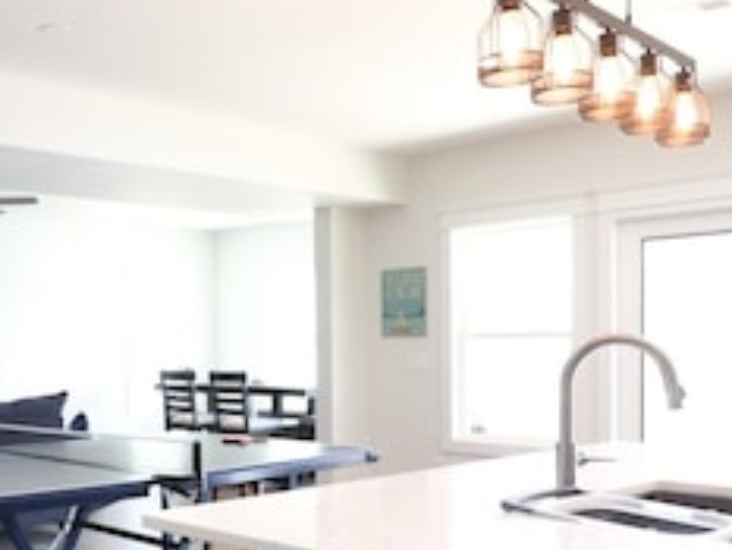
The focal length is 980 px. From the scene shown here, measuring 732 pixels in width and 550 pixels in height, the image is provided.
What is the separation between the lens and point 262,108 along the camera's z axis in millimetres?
5687

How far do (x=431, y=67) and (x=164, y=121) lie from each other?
149 centimetres

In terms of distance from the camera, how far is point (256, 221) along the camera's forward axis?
10571 mm

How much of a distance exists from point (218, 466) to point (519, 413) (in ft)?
10.4

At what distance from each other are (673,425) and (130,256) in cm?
599

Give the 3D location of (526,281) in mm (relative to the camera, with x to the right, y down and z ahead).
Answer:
(1007, 75, 6828)

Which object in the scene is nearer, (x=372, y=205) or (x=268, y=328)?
(x=372, y=205)

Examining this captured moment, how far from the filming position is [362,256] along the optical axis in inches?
292

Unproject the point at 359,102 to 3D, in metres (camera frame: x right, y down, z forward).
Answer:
(-0.07, -0.93, 5.66)

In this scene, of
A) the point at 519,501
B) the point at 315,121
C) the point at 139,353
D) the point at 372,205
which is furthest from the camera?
the point at 139,353

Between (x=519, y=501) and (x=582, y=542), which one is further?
(x=519, y=501)

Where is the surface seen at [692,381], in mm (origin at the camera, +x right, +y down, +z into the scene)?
(1822, 650, 6047)

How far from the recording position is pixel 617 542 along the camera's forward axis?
1.84m

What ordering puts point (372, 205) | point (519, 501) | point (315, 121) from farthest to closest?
point (372, 205)
point (315, 121)
point (519, 501)

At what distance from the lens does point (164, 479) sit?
377cm

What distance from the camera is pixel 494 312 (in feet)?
22.7

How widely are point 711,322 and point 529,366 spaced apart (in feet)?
3.92

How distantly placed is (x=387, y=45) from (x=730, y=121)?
217 cm

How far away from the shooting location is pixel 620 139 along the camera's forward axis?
621 centimetres

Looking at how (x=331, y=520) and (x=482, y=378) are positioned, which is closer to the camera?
(x=331, y=520)

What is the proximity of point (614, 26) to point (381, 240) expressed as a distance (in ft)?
15.9

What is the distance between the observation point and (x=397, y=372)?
7.17m

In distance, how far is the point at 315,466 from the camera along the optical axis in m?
4.31
